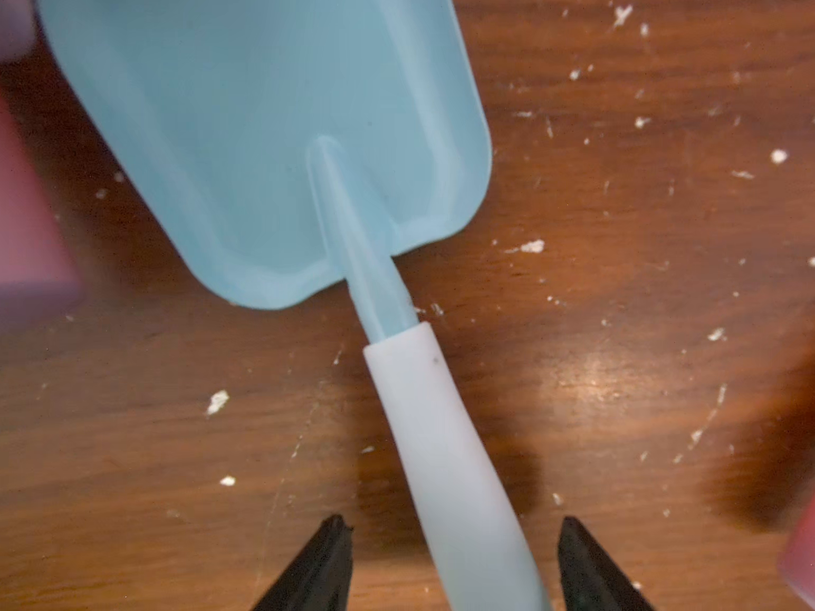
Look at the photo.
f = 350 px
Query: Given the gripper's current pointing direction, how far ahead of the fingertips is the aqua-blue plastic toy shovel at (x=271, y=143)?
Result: 3.1 centimetres in the pointing direction.
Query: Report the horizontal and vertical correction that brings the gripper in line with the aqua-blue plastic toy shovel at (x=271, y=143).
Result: Needs 4.2 centimetres left and 8.5 centimetres up to point at the aqua-blue plastic toy shovel at (x=271, y=143).
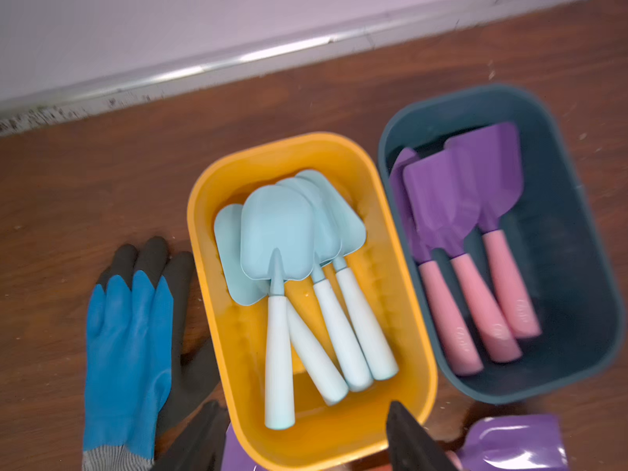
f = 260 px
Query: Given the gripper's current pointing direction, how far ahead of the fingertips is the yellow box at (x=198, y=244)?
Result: 13.7 centimetres in the pointing direction.
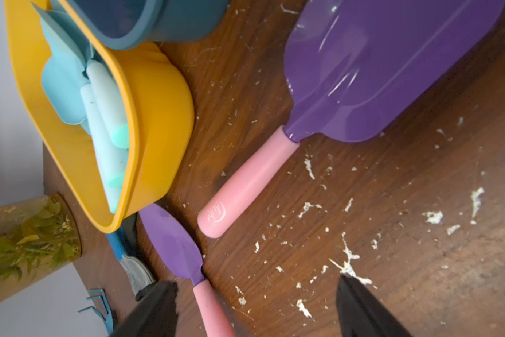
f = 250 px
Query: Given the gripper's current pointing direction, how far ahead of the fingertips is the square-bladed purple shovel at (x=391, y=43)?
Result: 6.4 centimetres in the pointing direction.
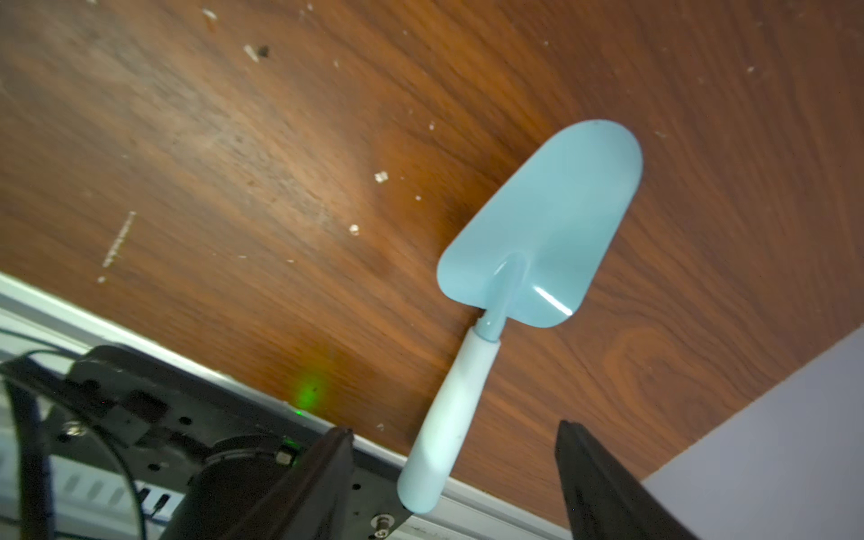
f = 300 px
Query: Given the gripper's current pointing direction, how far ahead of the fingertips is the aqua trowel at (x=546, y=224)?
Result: 6.3 centimetres in the pointing direction.
